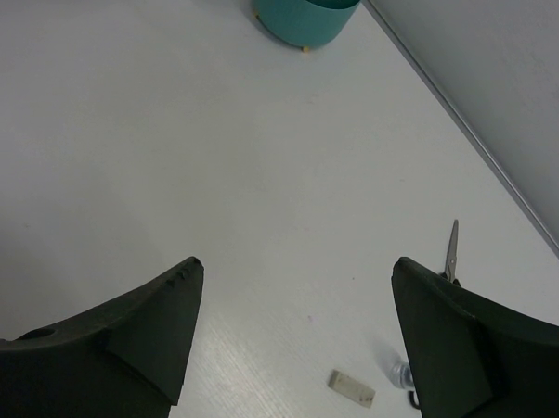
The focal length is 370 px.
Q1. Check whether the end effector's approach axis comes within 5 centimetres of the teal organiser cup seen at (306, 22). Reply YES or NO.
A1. NO

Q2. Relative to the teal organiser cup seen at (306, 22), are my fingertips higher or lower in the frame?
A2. lower

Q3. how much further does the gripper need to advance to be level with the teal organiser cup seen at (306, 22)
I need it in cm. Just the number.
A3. 42.7

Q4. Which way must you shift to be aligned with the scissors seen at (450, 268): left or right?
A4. right

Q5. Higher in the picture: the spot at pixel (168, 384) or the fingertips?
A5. the fingertips

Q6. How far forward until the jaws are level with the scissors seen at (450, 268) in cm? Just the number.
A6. 20.6

